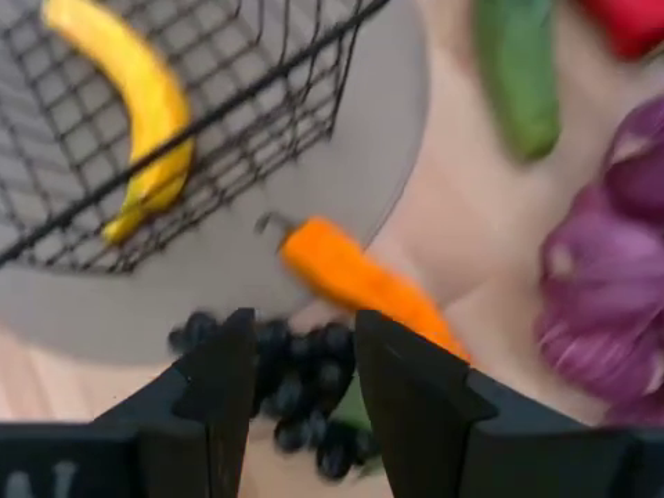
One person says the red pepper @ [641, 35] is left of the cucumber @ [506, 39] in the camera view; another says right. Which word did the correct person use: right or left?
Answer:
right
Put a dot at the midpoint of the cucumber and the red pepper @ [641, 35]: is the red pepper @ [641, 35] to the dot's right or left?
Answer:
right
